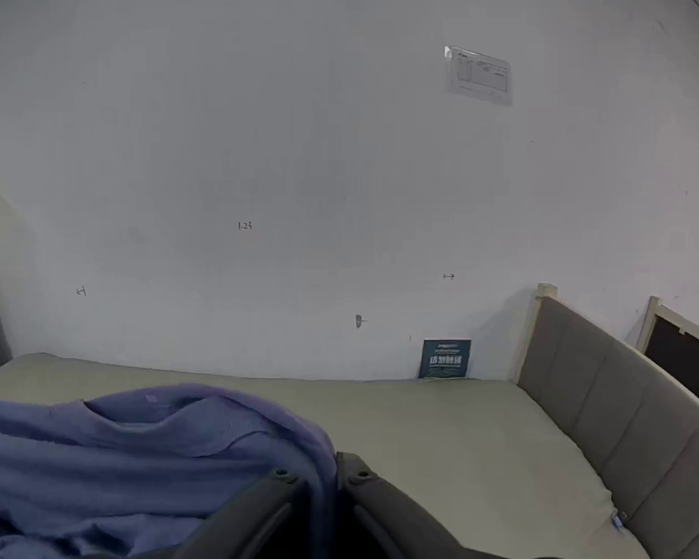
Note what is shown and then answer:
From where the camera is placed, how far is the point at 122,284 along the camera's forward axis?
2.792ft

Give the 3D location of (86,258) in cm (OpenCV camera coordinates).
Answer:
(-88.0, -10.3, 81.3)

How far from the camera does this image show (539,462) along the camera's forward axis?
576mm

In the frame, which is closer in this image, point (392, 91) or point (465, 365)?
point (392, 91)

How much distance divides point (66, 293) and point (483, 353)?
154.0 cm

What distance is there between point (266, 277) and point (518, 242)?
0.808m

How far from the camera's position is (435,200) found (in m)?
0.888

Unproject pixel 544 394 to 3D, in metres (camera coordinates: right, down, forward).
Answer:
(0.605, 0.330, 0.798)

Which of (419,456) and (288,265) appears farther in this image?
(288,265)

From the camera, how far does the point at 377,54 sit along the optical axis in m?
0.756

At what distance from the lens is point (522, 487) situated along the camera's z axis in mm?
516

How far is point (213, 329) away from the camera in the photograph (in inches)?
36.27

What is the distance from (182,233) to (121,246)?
0.762 ft

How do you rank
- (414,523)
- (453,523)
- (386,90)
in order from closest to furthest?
(414,523) → (453,523) → (386,90)

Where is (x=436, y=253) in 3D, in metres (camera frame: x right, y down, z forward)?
(0.263, -0.081, 0.930)

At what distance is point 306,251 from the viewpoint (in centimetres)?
89.1

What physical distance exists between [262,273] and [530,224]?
0.870m

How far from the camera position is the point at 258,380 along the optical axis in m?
0.930

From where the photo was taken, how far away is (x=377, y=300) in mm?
951

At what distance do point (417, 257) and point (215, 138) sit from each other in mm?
676

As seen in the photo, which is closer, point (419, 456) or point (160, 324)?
point (419, 456)

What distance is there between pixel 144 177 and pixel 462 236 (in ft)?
3.191

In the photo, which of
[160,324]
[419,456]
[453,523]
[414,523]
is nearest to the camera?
[414,523]
